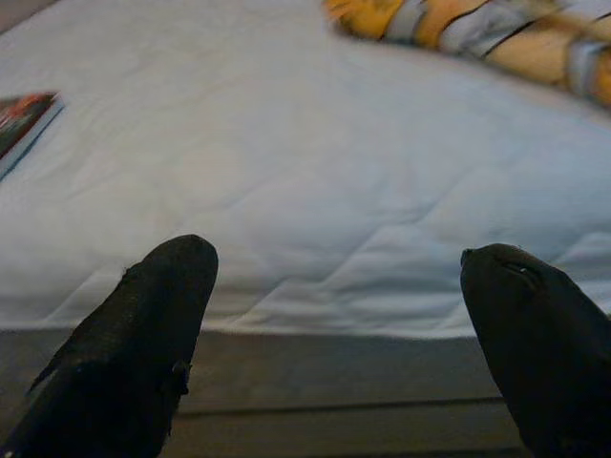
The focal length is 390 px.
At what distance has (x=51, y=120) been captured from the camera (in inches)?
21.78

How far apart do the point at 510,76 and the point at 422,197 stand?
0.783 feet

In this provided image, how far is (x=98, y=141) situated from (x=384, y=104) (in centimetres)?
36.5

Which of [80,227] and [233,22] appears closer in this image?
[80,227]

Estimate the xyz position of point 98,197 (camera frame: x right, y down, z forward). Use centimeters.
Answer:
(-22.9, -3.8, 42.2)

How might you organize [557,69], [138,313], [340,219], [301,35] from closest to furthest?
1. [138,313]
2. [340,219]
3. [557,69]
4. [301,35]

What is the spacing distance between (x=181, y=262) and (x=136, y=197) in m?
0.372

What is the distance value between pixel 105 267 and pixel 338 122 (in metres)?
0.298

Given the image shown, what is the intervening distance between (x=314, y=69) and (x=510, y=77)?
0.861 feet

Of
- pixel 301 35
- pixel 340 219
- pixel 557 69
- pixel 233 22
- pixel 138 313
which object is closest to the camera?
pixel 138 313

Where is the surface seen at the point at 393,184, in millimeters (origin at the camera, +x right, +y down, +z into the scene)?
(82, -47, 389)

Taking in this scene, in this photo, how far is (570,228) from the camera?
35.4cm

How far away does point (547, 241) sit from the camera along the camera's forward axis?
355 millimetres

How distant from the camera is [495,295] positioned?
8.4 cm

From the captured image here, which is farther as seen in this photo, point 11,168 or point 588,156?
point 11,168

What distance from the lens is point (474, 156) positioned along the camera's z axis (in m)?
0.398

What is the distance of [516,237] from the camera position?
1.167 feet

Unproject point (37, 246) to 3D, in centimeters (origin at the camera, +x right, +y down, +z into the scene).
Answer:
(-27.5, 1.4, 39.3)

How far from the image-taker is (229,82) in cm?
58.0

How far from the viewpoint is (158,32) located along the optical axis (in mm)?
784

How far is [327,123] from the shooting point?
468mm

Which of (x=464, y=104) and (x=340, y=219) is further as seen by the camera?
(x=464, y=104)

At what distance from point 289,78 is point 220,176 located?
0.224 m
